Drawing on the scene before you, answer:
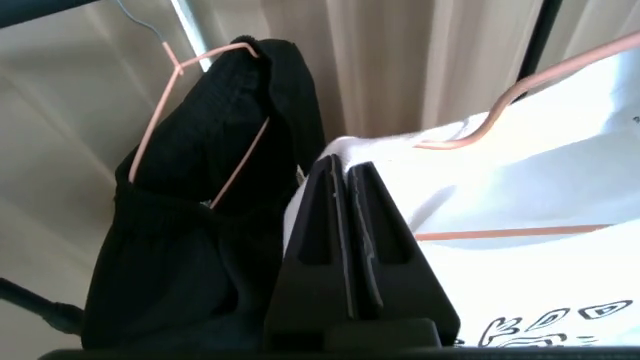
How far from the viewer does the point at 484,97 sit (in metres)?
0.69

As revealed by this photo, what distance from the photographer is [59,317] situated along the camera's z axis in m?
0.46
